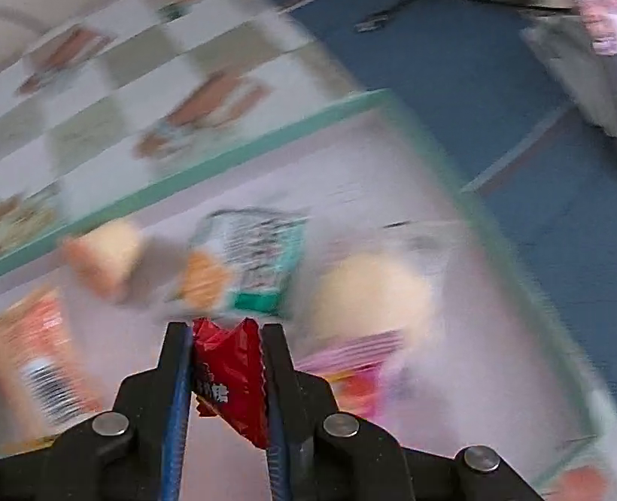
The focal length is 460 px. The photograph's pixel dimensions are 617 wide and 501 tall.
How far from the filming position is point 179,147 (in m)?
0.303

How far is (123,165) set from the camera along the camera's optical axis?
302 mm

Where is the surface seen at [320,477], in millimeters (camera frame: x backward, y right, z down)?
(-72, 3, 38)

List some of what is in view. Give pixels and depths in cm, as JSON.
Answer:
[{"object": "tray", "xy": [211, 166], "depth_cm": 26.4}, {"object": "small red snack packet", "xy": [230, 381], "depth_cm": 10.6}]

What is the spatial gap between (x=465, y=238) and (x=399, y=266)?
0.067 meters

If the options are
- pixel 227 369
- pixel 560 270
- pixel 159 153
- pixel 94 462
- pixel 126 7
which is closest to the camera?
pixel 94 462

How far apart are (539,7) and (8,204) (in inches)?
18.15

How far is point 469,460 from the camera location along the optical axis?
0.071 m

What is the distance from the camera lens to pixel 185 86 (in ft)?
1.077

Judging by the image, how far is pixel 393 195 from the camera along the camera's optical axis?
26.8 centimetres

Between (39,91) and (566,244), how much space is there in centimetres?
43.8

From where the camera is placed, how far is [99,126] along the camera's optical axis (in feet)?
1.056

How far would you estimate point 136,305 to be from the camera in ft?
0.829

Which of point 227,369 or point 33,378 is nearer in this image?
point 227,369

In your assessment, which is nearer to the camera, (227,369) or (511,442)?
(227,369)

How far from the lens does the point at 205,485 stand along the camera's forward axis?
20.7 cm

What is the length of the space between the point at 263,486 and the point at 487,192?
206 mm

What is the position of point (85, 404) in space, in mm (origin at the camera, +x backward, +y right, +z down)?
(-203, -108, 80)
